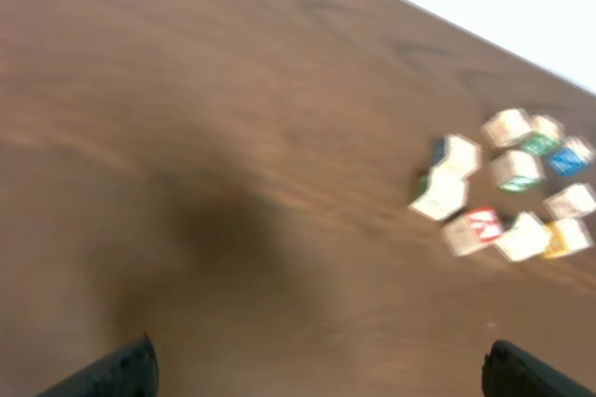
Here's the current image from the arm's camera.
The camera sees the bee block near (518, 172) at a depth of 39.2 centimeters.
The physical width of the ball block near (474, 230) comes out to 3.2 centimeters.
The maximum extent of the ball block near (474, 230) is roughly 4.7 centimeters.
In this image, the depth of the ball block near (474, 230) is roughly 33.2 centimeters.
